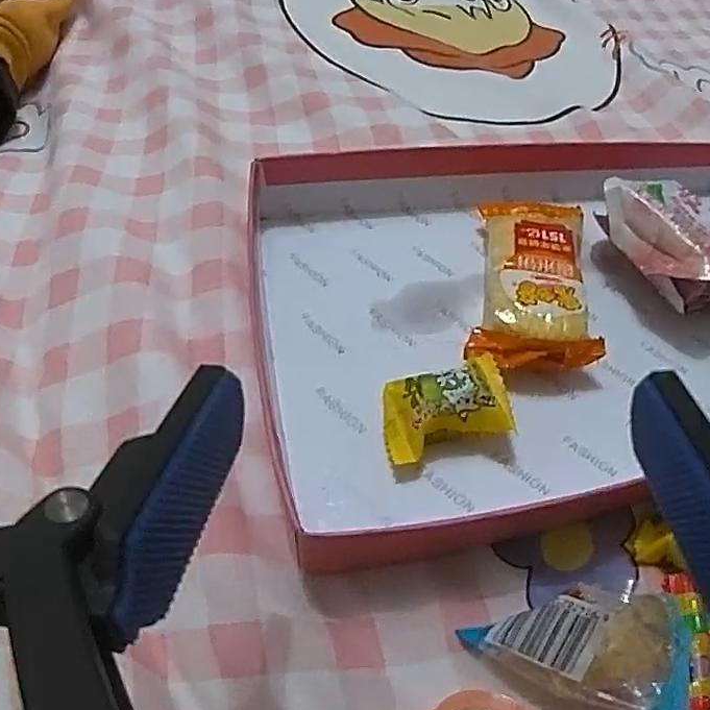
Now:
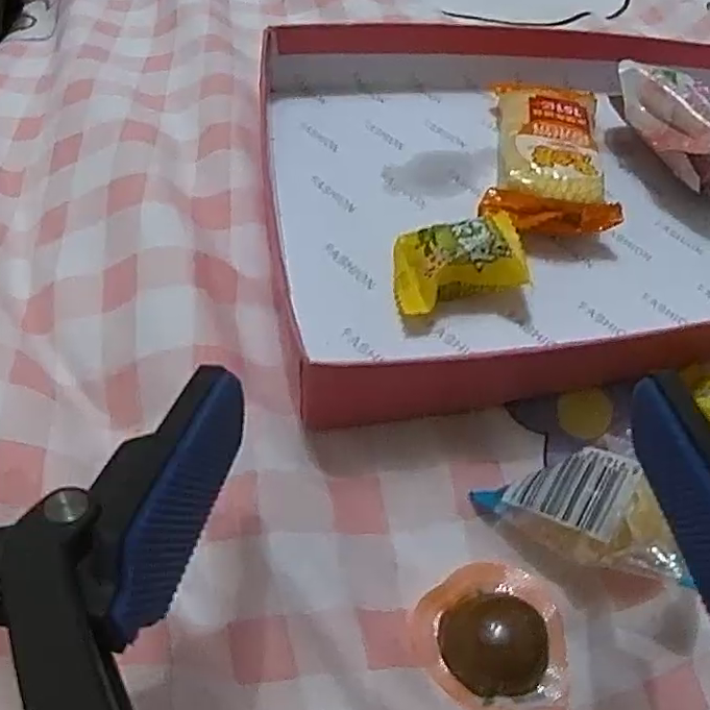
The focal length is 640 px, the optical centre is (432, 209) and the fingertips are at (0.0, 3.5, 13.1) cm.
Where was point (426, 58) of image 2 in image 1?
[413, 181]
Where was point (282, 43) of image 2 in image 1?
[270, 174]
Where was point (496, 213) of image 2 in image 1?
[481, 355]
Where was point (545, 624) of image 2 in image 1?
out of view
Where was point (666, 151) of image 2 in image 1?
[651, 274]
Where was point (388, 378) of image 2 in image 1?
[379, 543]
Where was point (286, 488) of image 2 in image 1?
[289, 631]
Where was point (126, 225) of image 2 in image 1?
[125, 375]
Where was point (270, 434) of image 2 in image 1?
[271, 581]
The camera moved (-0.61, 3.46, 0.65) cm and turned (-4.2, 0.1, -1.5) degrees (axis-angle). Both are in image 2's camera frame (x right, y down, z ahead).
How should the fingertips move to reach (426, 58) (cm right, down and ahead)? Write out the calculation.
In image 1: (413, 181)
Lens distortion: small
With the camera's turn undone = (413, 181) rotated by (4.2, -0.1, 1.5) degrees = (413, 133)
Disparity in y = 133 − 58 = 75 px
Pixels from centre = 133 − 209 = -76 px
Depth = (focal length × move down − pixels from centre × move ahead) ÷ disparity = (640 × 3.46 − (-76) × 0.65) ÷ 75 = (2214.4 − (-49.4)) ÷ 75 = 2263.8 ÷ 75 = 30.2 cm
Right of the camera = (x − centre x) × depth ÷ focal length = (426 − 432) × 30.2 ÷ 640 = -0.3 cm
Down from the camera = (y − centre y) × depth ÷ focal length = (58 − 209) × 30.2 ÷ 640 = -7.1 cm
From the fingertips = (right, down, depth) − fingertips = (-0.3, -7.1, 30.2) − (0.0, 3.5, 13.1) = (-0.3, -10.6, 17.1) cm
Would the fingertips close on that exact spot? no
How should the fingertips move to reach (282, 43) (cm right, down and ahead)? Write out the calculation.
In image 1: (270, 174)
Lens distortion: too large to triangulate
Depth ≈ 26.7 cm
Right of the camera ≈ -6.6 cm
Down from the camera ≈ -7.2 cm
From the fingertips = (right, down, depth) − fingertips = (-6.6, -7.2, 26.7) − (0.0, 3.5, 13.1) = (-6.6, -10.7, 13.6) cm
Would the fingertips close on that exact spot? no
